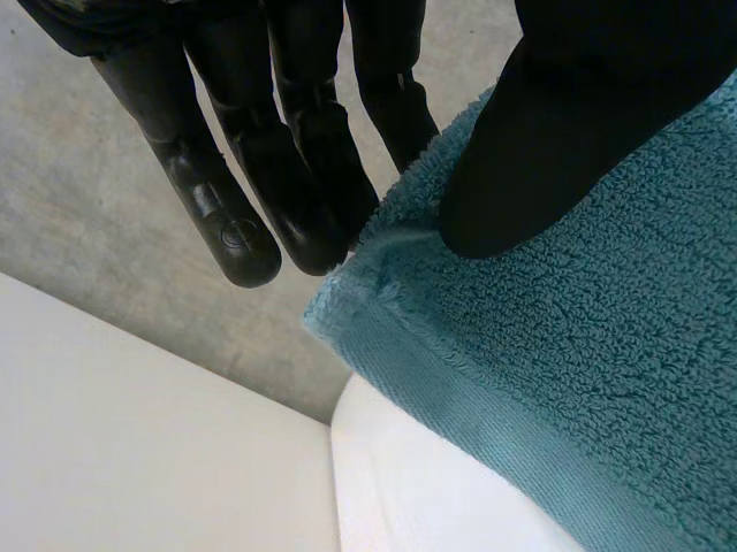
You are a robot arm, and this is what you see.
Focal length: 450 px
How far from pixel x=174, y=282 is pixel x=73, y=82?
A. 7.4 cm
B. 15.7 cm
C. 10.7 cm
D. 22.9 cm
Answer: D. 22.9 cm
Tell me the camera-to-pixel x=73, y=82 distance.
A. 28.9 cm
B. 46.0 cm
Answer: B. 46.0 cm
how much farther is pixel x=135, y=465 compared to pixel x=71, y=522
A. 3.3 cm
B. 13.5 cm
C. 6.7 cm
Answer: C. 6.7 cm
